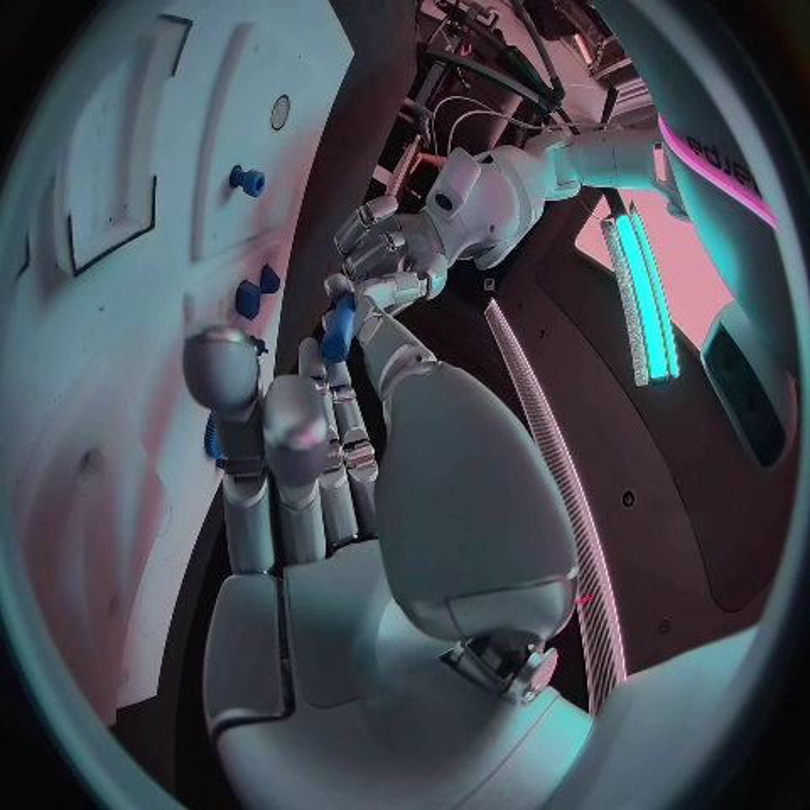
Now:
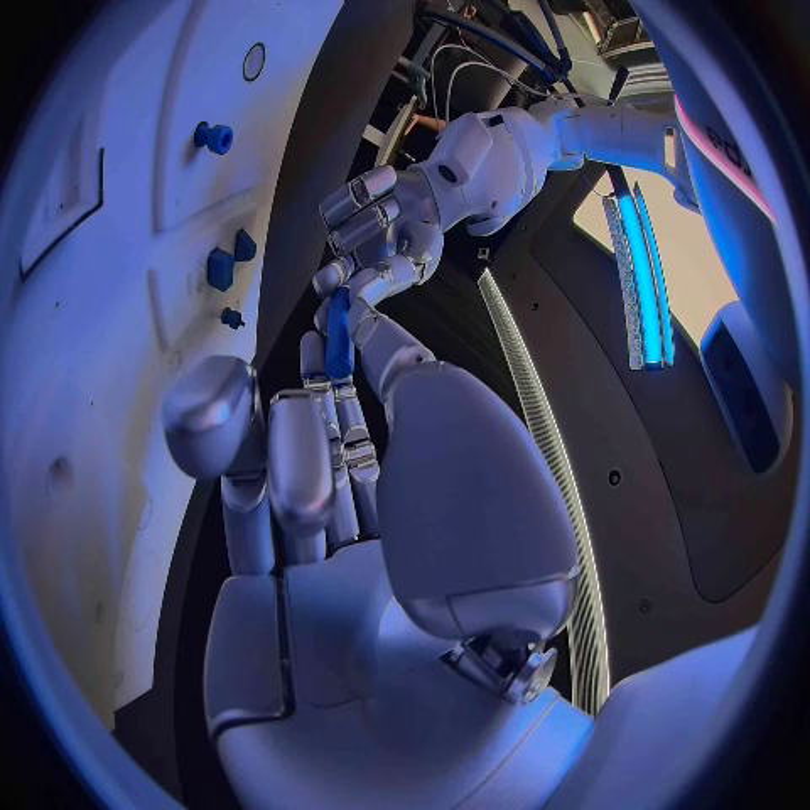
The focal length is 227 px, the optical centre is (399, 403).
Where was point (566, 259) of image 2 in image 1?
[570, 283]
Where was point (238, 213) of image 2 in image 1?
[264, 249]
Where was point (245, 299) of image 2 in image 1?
[267, 328]
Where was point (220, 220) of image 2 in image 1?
[249, 254]
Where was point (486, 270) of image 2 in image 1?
[493, 301]
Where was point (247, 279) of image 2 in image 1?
[270, 310]
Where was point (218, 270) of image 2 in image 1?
[246, 301]
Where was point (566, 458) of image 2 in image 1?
[577, 481]
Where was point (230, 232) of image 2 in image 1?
[257, 266]
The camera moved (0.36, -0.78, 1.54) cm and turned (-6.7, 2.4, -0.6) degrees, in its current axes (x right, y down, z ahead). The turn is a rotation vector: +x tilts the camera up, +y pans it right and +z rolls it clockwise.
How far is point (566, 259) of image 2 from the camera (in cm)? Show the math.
Match in image 1: (570, 283)
Lens distortion: too large to triangulate
Depth by eye ≈ 164.9 cm
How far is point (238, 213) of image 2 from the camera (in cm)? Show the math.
Match in image 1: (264, 249)
Lens distortion: too large to triangulate
Depth by eye ≈ 13.6 cm
